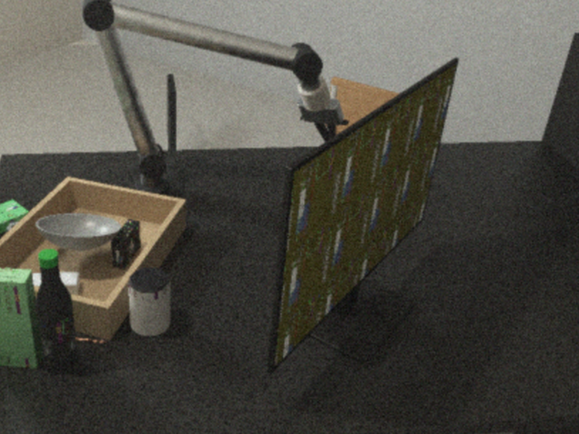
**Depth-wise, the bowl at x=78, y=228 or the bottle at x=56, y=318: which comes first?**
bottle

**If you stretched a string from the bowl at x=78, y=228 straight to the box at x=7, y=316, how long would it be? Report lengths in feet.**
1.2

**Is the box at x=7, y=316 more in the foreground than pixel x=29, y=268?**
yes

**Pixel x=97, y=290 to the bottle at x=56, y=318, how far? Report lengths in feet.**
0.8

**Taking 7 ft as the threshold, is pixel x=160, y=296 beyond it from the camera?**
no

**What depth would a depth sensor at the camera report for pixel x=204, y=234? Report lengths in feet.**
5.0

